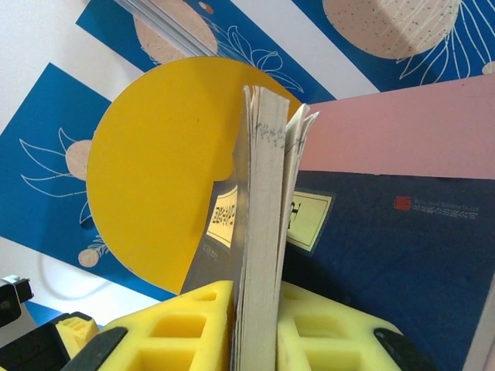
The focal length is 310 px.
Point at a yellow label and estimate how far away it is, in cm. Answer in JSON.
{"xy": [310, 208], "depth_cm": 15.1}
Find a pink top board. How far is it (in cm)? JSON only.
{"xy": [428, 131], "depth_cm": 14.4}
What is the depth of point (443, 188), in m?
0.104
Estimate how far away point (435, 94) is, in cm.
15.6
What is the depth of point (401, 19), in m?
0.370
